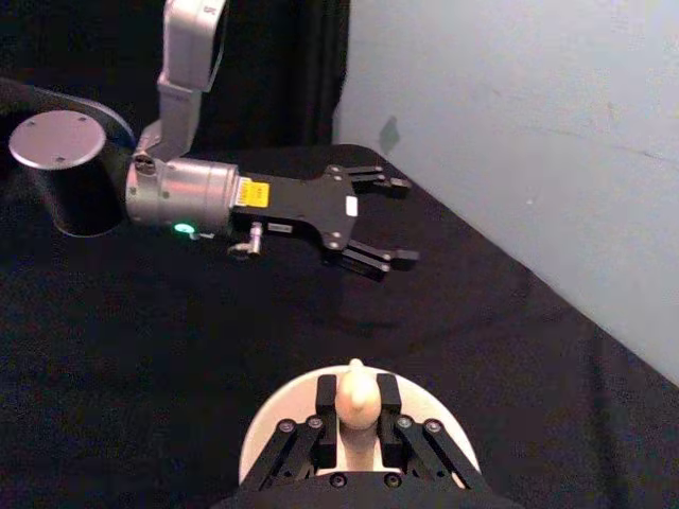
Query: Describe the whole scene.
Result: At the bottom, a black gripper holds a pale, rounded object with a narrow tip above a whitish round surface. Behind it, a silver robot arm with a black two-fingered gripper and a small green light extends over a surface covered in black cloth. A plain pale blue-grey wall runs along the right side, and dark fabric fills the background at the upper left.
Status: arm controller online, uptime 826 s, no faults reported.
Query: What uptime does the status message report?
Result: 826 s
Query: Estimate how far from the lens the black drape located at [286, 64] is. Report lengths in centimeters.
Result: 84.6 cm
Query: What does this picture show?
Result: A gripper holds a pale, rounded object over a whitish round surface, with another robot arm and its open gripper further back over black cloth.
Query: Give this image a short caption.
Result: Gripper holding a pale object near a robot arm
